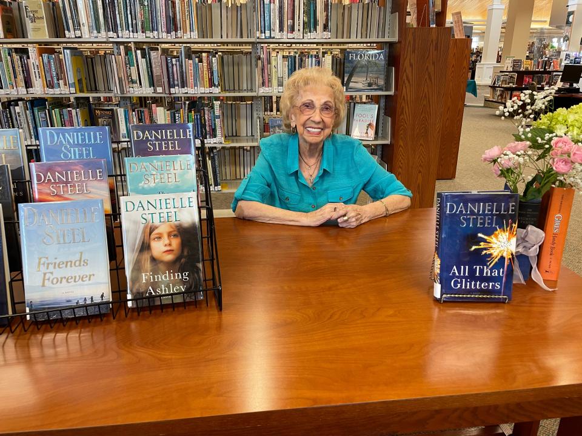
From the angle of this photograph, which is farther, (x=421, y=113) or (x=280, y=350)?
(x=421, y=113)

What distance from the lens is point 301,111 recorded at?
1.80 metres

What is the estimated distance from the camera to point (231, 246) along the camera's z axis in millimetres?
1289

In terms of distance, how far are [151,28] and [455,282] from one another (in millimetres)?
3348

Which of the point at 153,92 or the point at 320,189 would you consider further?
the point at 153,92

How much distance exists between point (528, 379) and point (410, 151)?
3262mm

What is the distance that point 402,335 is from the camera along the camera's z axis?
845mm

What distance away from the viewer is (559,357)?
0.79 meters

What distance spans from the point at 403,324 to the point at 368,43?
3.58 m

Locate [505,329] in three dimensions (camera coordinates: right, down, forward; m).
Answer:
(0.43, 0.23, 0.87)

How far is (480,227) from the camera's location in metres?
0.94

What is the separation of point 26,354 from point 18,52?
3.58 metres

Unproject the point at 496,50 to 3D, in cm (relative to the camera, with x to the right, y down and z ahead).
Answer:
(663, -540, 1380)

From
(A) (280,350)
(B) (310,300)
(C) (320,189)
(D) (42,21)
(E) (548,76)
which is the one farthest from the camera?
(E) (548,76)

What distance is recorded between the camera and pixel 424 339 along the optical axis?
2.73 ft

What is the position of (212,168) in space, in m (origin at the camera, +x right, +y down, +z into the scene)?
(-0.75, -0.48, 4.09)

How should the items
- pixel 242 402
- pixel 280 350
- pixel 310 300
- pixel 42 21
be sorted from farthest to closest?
1. pixel 42 21
2. pixel 310 300
3. pixel 280 350
4. pixel 242 402

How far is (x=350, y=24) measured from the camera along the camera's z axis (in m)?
3.62

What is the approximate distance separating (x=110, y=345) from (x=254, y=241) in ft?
1.95

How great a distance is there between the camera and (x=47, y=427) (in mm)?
630

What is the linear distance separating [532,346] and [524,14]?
48.5 ft

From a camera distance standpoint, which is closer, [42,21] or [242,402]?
[242,402]

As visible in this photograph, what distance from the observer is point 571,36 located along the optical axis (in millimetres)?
10602
